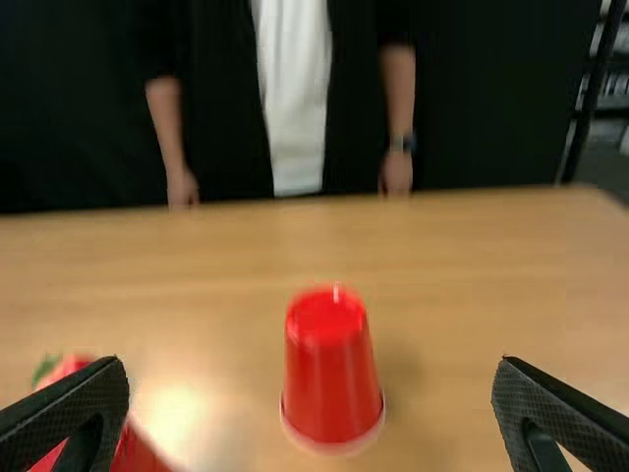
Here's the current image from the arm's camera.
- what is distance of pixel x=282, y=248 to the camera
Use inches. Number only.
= 22.7
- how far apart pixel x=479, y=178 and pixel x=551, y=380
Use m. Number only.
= 0.950
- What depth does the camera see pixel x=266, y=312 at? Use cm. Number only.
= 46.6
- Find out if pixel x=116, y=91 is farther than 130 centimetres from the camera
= no
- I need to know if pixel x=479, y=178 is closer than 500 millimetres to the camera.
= no
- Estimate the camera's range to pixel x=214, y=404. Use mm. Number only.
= 366
